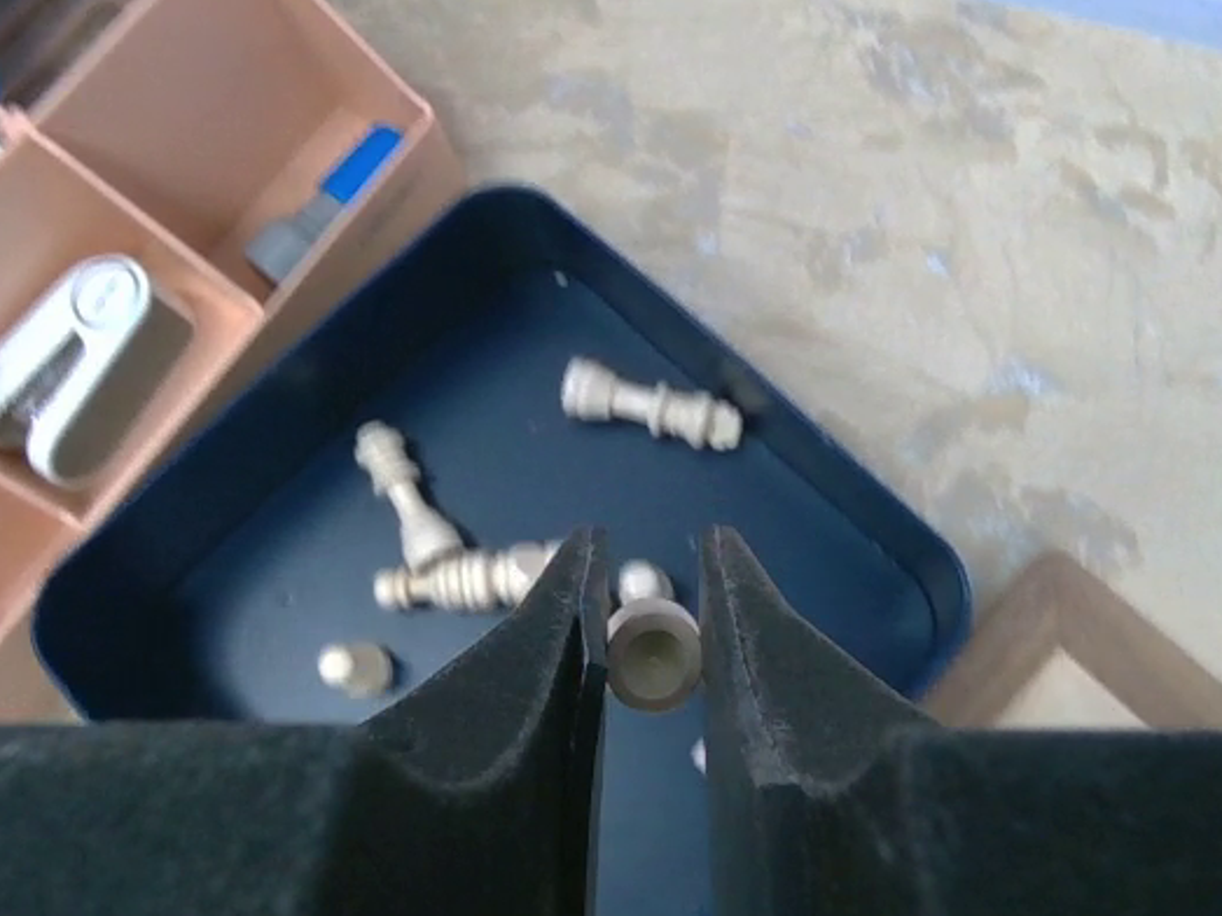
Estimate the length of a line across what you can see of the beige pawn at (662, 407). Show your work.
Physical size ~ 5.7 cm
Opposite edges: (564, 384), (741, 426)
Size in pixels = sqrt((741 - 564)**2 + (426 - 384)**2) = 182 px
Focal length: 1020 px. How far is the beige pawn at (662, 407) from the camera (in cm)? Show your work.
Depth = focal length * physical size / size in pixels = 1020 * 5.7 / 182 = 31.9 cm
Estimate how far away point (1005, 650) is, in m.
0.274
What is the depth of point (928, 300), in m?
0.333
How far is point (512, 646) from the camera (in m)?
0.097
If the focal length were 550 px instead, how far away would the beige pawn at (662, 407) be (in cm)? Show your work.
Depth = focal length * physical size / size in pixels = 550 * 5.7 / 182 = 17.2 cm
